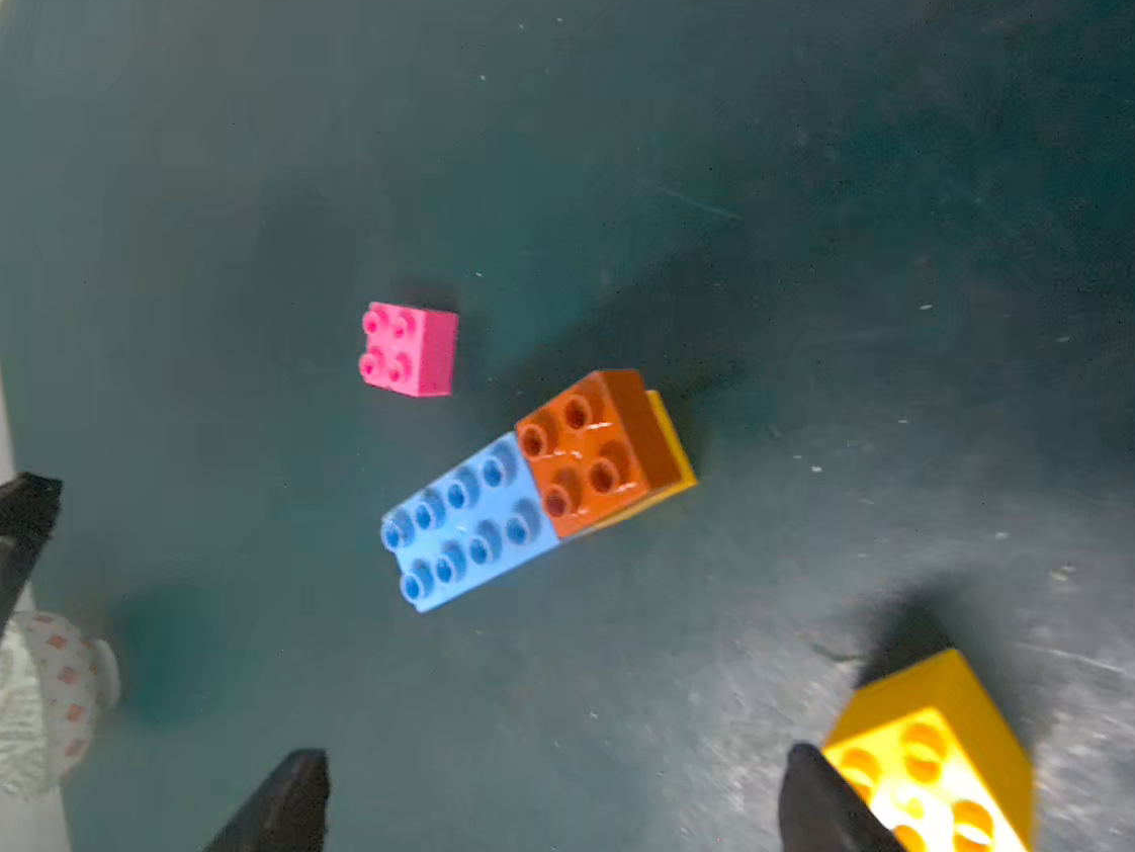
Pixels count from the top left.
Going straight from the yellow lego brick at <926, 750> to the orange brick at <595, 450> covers 9.5 centimeters.
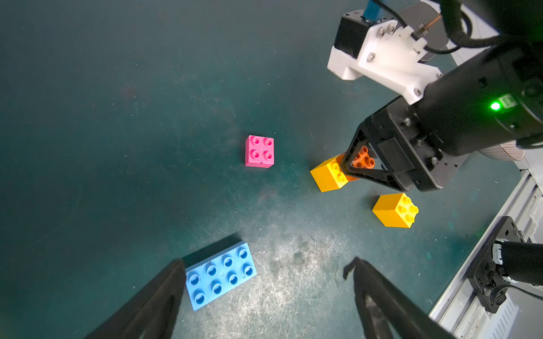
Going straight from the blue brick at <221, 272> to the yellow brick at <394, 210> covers 22.4 centimeters.
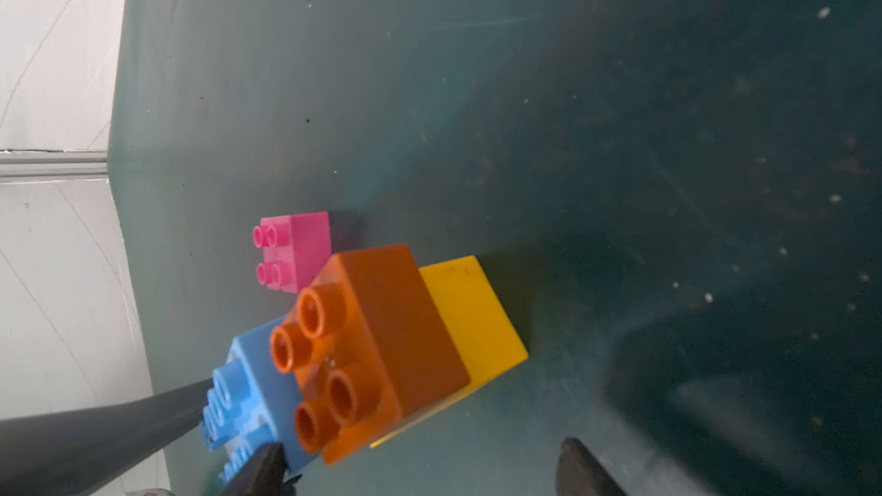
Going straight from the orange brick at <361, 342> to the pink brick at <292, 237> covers 11.6 centimeters.
